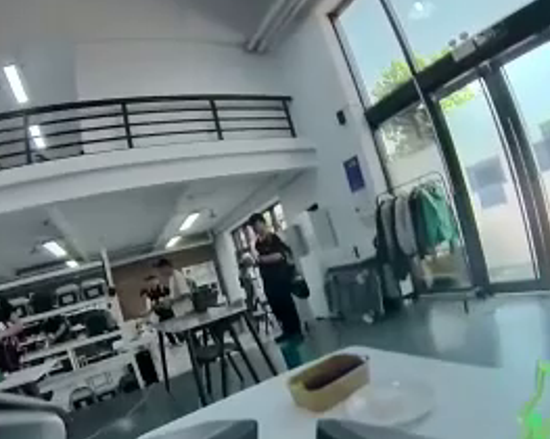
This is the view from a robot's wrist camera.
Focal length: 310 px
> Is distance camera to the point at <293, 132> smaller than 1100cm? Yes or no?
yes
